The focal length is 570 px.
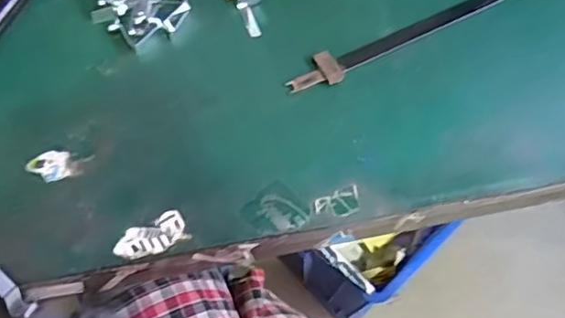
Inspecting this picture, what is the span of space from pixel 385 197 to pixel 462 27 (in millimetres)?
147

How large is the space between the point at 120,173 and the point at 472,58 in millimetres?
255

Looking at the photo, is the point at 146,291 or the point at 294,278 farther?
the point at 294,278

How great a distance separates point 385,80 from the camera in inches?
15.57

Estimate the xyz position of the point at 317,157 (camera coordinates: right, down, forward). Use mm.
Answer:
(22, -1, 368)

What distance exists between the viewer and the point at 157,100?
378 mm

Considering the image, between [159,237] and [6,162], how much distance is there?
110 millimetres

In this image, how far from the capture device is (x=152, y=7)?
0.396 m

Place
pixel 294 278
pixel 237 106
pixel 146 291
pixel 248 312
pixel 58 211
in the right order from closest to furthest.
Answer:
1. pixel 58 211
2. pixel 237 106
3. pixel 146 291
4. pixel 248 312
5. pixel 294 278

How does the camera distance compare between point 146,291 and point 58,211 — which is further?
point 146,291

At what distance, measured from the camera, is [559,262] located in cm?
112.0

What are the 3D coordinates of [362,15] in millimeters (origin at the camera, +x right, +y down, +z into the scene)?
(58, -104, 420)

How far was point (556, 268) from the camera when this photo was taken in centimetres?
111.7

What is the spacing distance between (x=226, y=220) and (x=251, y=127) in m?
0.067

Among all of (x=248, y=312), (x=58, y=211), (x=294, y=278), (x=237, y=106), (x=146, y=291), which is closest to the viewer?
(x=58, y=211)

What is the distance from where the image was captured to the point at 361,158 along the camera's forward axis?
370mm

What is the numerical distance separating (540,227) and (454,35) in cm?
83.9

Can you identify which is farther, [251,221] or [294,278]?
[294,278]

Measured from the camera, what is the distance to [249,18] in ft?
1.339

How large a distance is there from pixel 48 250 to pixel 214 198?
0.103 m

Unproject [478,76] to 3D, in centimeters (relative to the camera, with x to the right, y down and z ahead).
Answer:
(13.6, -5.7, 40.4)

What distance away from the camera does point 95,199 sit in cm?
34.7

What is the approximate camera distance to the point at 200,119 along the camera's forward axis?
37.3cm
